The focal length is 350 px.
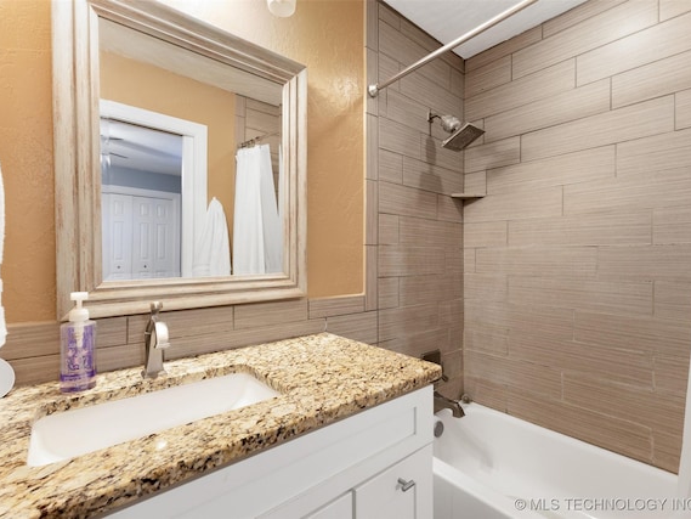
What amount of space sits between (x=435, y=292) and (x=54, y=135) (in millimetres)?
1653

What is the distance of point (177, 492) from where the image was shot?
1.79 ft

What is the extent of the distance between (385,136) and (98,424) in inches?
58.0

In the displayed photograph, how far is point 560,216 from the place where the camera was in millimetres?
1696

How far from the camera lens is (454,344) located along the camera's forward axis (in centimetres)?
202

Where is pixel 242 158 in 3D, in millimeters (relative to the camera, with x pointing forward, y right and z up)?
(1202, -356, 348)

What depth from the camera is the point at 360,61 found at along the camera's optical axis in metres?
1.54

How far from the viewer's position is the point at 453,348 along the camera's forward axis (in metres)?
2.01

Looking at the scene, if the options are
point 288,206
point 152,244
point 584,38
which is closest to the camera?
point 152,244

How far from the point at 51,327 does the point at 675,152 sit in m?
2.19

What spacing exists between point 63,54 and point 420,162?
144 centimetres

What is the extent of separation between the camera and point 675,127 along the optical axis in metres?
1.38

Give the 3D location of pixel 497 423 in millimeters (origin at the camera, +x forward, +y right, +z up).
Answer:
(1871, 820, -884)

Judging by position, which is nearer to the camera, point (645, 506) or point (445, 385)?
point (645, 506)

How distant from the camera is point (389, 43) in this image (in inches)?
65.0

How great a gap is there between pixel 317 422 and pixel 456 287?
1.52m

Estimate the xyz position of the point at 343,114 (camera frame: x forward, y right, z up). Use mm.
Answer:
(1472, -10, 612)

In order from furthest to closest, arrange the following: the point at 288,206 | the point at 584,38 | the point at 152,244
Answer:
the point at 584,38, the point at 288,206, the point at 152,244

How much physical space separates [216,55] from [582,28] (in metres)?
1.66

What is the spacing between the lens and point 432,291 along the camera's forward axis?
1868 mm

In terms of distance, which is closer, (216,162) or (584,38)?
(216,162)

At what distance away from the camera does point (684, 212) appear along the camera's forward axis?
1.36 m

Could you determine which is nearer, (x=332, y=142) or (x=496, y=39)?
(x=332, y=142)
